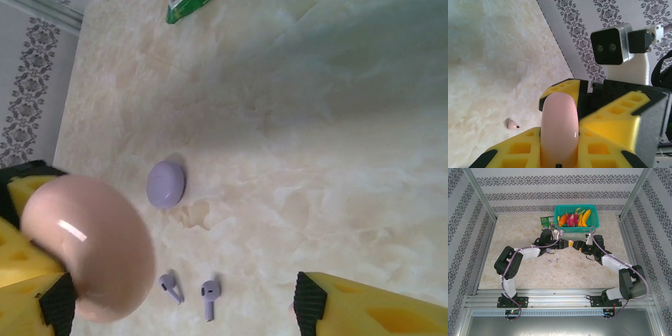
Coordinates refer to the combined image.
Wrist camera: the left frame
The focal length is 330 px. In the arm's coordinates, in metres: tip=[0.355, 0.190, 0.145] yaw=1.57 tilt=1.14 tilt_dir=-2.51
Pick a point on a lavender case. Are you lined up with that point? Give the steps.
Lavender case: at (165, 182)
Where the gripper would land, going straight down: (385, 288)
Offset right in the image: about -0.171 m
Offset up in the image: about 0.100 m
Image right, in the arm's axes = (cos(yaw), sin(yaw)) = (cos(1.57), sin(1.57)) = (0.001, 1.000)
Image up, in the arm's axes = (-sin(yaw), cos(yaw)) = (-1.000, 0.001)
Move = offset right * image right + offset up * image up = -0.171 * (0.001, 1.000) + 0.100 * (-1.000, 0.001) = (-0.100, -0.171) m
New position = tip + move = (0.355, 0.190) + (-0.100, -0.171) = (0.255, 0.019) m
Length of the move = sqrt((-0.100)^2 + (-0.171)^2) = 0.198 m
Lined up (within 0.02 m)? 0.198 >= 0.02, so no
